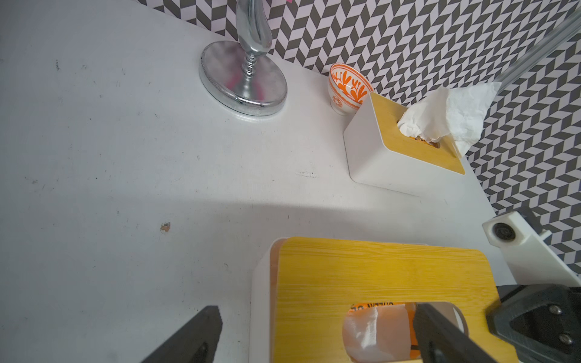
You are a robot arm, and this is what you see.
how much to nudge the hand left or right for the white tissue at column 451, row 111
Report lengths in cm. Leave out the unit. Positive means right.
21.8

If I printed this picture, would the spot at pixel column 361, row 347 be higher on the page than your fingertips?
no

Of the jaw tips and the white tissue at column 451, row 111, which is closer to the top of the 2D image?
the white tissue at column 451, row 111

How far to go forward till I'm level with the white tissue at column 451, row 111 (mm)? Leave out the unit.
271

